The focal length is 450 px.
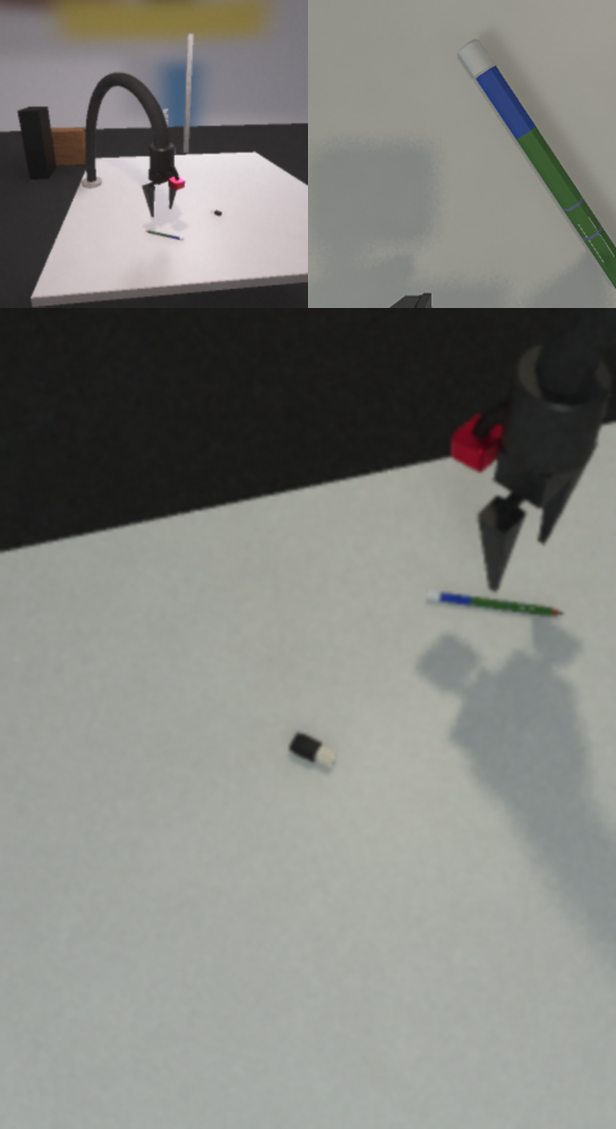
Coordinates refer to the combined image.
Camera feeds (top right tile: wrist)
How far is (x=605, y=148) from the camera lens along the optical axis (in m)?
0.174

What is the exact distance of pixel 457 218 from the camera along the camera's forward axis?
18.8 centimetres

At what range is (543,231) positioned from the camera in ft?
0.602

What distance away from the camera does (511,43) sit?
173 millimetres

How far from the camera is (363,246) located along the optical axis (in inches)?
7.68

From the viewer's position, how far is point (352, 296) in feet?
0.654

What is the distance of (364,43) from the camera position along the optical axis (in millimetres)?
181

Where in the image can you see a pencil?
(549, 167)
